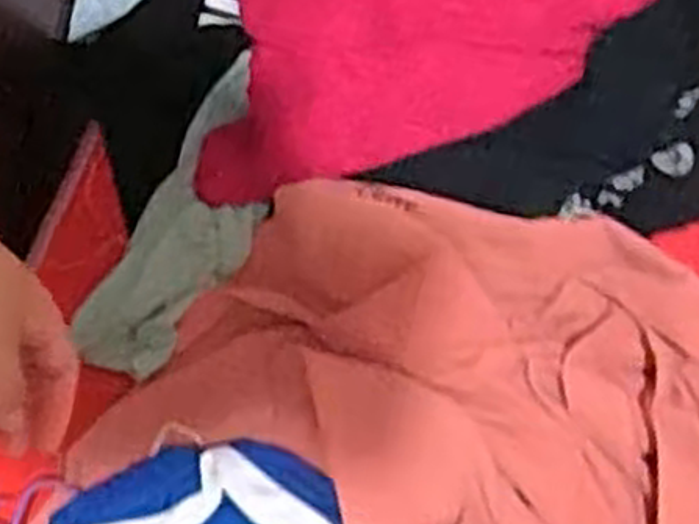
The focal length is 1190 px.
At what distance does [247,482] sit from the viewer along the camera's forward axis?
76.3cm

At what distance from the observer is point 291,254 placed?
2.658ft

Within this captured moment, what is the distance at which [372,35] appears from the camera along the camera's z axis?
78.8 cm

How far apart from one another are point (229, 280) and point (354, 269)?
0.09m

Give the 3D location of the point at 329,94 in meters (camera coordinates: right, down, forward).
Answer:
(-0.014, -0.113, 0.805)

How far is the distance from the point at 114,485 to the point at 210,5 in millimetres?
376

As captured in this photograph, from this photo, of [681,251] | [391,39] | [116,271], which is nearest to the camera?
[681,251]

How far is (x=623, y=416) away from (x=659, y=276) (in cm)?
9.1

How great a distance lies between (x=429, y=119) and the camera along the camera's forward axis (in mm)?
778

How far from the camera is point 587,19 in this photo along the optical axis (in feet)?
2.39

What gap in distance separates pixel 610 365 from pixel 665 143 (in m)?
0.14

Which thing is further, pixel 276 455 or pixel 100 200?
pixel 100 200

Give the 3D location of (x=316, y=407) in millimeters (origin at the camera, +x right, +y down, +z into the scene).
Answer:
(-22, 95, 779)

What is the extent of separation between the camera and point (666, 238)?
2.354 feet

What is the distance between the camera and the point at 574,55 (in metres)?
0.74

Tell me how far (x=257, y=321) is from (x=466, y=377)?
0.15 metres

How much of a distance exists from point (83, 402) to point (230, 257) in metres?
0.16

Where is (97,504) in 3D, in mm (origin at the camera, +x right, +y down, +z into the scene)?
(-168, 162, 783)

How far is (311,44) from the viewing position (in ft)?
2.66

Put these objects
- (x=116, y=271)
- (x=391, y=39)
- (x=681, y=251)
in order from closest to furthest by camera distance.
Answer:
(x=681, y=251) < (x=391, y=39) < (x=116, y=271)

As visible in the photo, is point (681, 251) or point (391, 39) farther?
point (391, 39)

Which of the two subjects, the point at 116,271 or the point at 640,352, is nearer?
the point at 640,352

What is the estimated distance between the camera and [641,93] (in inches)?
28.66
